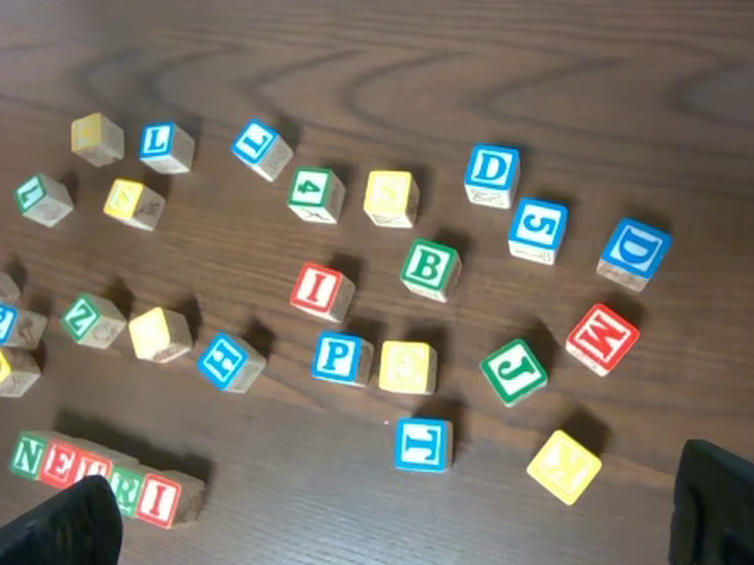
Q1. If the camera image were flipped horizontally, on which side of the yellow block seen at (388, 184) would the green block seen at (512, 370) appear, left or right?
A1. left

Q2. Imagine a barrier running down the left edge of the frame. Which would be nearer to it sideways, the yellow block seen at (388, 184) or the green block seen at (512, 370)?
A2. the yellow block

